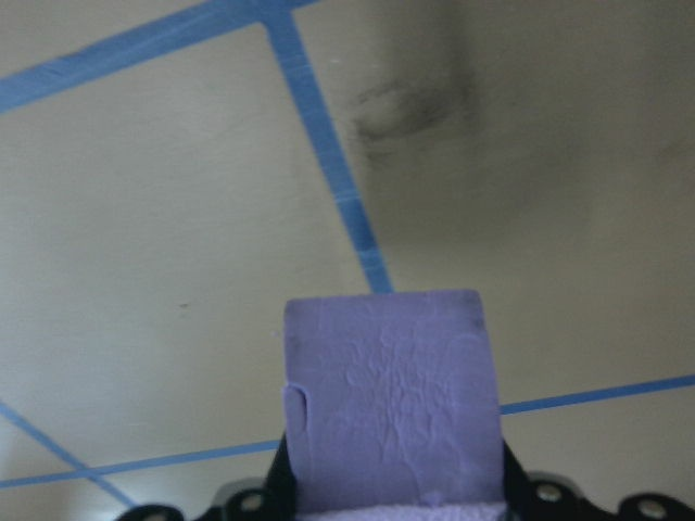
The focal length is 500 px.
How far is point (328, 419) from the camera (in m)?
0.125
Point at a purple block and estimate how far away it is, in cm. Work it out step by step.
Position in the image: (392, 407)
Edges: (285, 407), (497, 394)
Size in pixels = √((497 - 285)² + (407 - 394)²) = 212 px
Physical size ≈ 5.4 cm
Depth = focal length · physical size / size in pixels = 500 · 5.4 / 212 = 12.7 cm
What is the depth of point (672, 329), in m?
0.242
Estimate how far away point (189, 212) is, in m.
0.200
